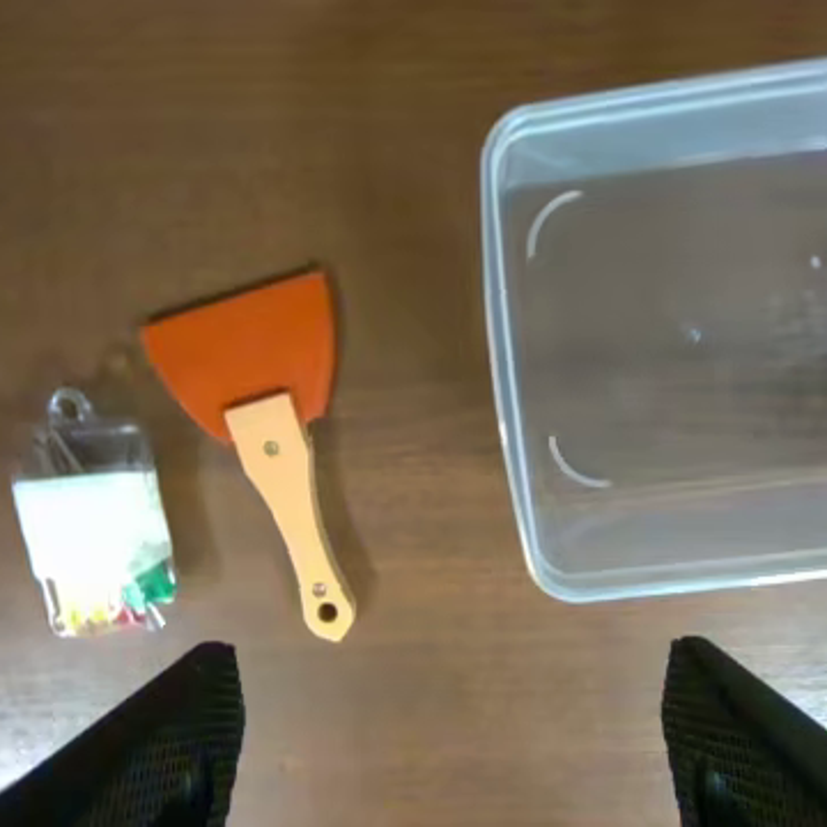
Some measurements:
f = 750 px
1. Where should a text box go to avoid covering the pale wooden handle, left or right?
right
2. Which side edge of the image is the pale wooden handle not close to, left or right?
right
